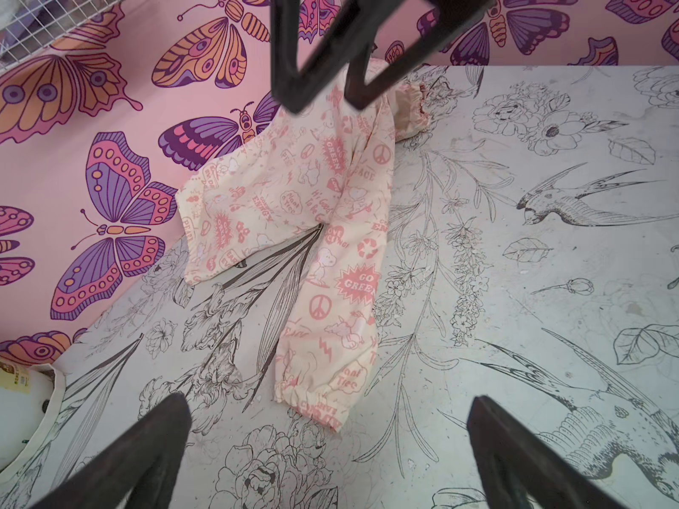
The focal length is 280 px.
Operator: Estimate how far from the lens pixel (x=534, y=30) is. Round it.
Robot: 22 in
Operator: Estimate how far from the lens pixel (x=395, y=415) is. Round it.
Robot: 11 in
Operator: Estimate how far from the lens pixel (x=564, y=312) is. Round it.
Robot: 12 in
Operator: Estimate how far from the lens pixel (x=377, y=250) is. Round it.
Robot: 16 in
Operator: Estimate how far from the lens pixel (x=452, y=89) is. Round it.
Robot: 23 in
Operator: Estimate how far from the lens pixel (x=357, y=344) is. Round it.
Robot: 12 in
